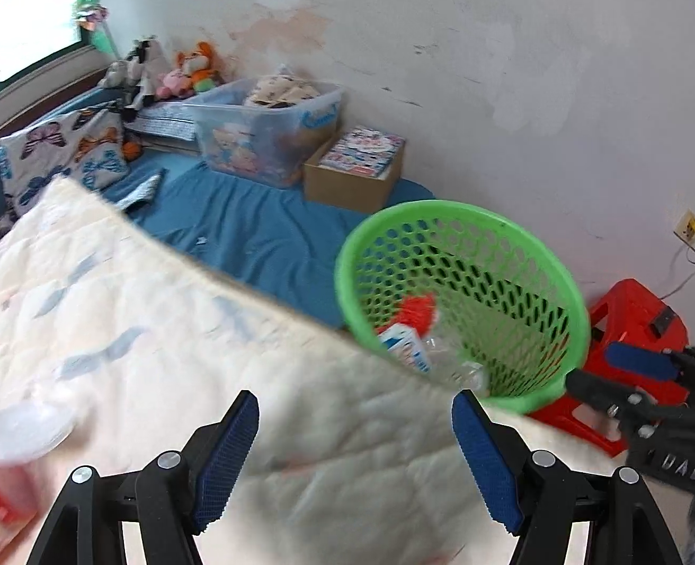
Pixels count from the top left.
**Question:** From where this photo was taken, how far away is the spot at pixel 130,108?
**Answer:** ~103.2cm.

**Question:** Looking at this photo, is the spot at pixel 109,326 farther from the camera than the spot at pixel 443,415? (Y/N)
**Answer:** Y.

**Question:** Along the viewing direction, how far away is the spot at pixel 577,460?
**Answer:** ~14.8cm.

**Question:** does the spot at pixel 335,374 sit further than 9.5cm away from the lens
(Y/N)
**Answer:** Y.

